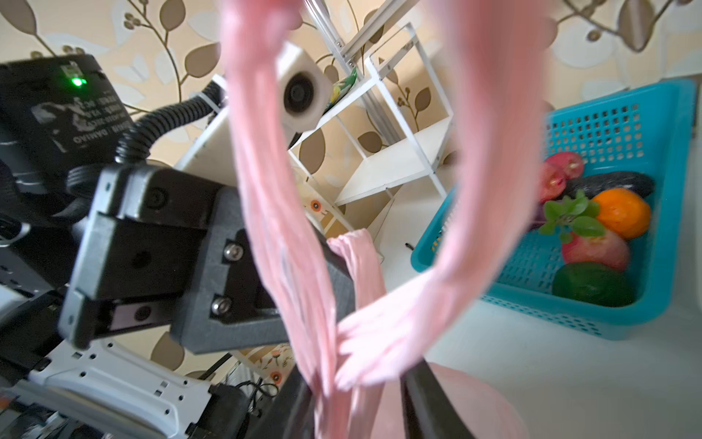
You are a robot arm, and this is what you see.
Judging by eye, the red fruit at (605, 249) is 27.9 cm from the camera.
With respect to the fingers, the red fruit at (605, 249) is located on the right.
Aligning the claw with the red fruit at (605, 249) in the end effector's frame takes 28.1 cm to the right and 7.2 cm down.
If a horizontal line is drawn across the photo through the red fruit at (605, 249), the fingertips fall below it.
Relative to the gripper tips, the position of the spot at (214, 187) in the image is higher.
